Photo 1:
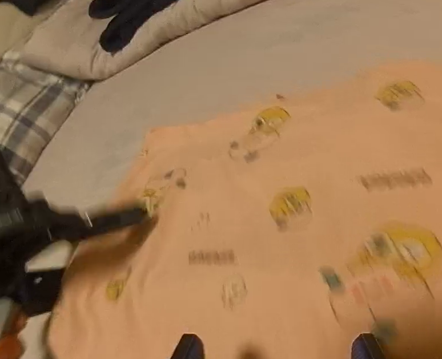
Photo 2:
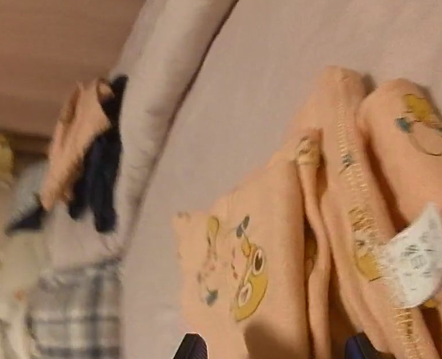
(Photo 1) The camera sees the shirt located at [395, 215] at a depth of 13.0 cm.
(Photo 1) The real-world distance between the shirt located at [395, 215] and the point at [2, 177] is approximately 20.8 cm.
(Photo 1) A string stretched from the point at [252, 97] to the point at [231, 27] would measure 20.7 cm.
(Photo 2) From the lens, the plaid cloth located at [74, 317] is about 59.7 cm away.
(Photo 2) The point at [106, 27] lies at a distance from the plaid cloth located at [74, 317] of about 85.9 cm.
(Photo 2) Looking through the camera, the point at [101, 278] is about 63.5 cm away.
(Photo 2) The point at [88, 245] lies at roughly 66.7 cm from the camera.
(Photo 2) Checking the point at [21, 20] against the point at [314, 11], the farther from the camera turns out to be the point at [21, 20].
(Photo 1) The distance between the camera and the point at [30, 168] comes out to 61.6 cm.
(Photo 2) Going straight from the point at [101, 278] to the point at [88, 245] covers 7.4 cm.
